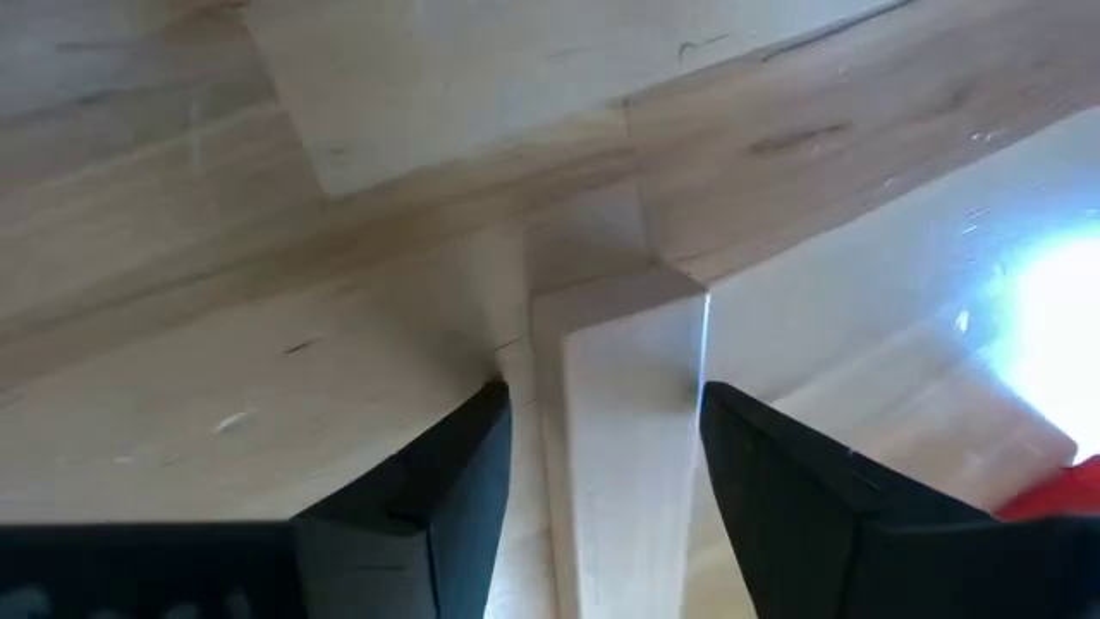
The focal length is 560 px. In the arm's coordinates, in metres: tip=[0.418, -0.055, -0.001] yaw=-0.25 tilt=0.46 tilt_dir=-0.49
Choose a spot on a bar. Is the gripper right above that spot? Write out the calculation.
Bar: pixel (628, 429)
Spot straight below the gripper: (612, 406)
Error right in the image ≈ -0.001 m
Error up in the image ≈ 0.001 m
Image right, in the arm's axes = (cos(yaw), sin(yaw)) = (cos(-0.25), sin(-0.25)) = (0.969, -0.247)
Image up, in the arm's axes = (-sin(yaw), cos(yaw)) = (0.247, 0.969)
Move = error right · image right + error up · image up = -0.001 · (0.969, -0.247) + 0.001 · (0.247, 0.969) = (-0.001, 0.001) m
Target = tip + move = (0.418, -0.055) + (-0.001, 0.001) = (0.417, -0.054) m
Length of the move = √((-0.001)² + 0.001²) = 0.001 m
Lined up (within 0.02 m)? 0.001 < 0.02, so yes
